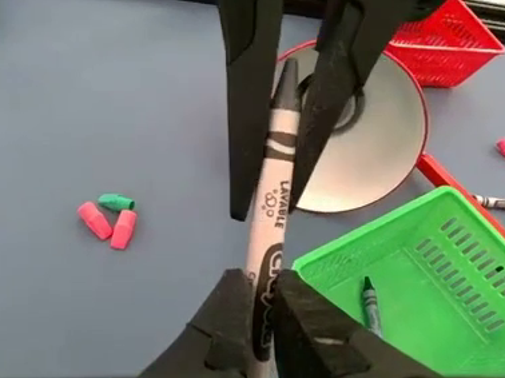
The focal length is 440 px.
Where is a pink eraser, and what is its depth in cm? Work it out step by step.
Location: (91, 214)
Edges: (82, 204), (109, 236)
Size in the image = sqrt((109 - 82)^2 + (236 - 204)^2) = 42 px
Real size: about 2.6 cm
Depth = focal length * real size / size in the image = 440 * 2.6 / 42 = 27.2 cm
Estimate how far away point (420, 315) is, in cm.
29.7
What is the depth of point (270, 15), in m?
0.096
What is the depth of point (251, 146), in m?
0.100
